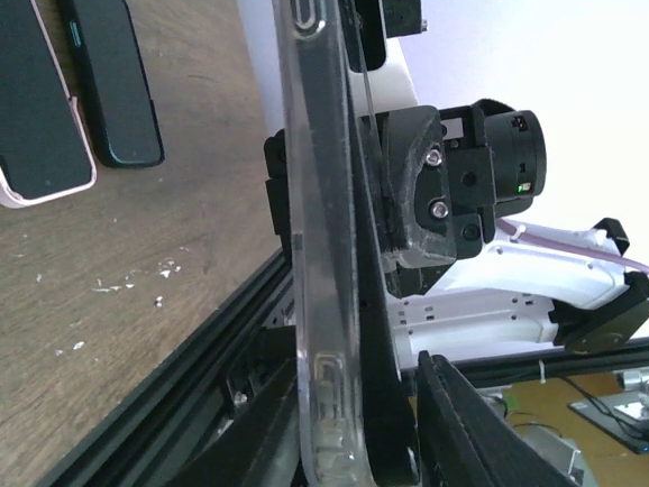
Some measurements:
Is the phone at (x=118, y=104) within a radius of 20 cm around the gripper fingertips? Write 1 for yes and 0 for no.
0

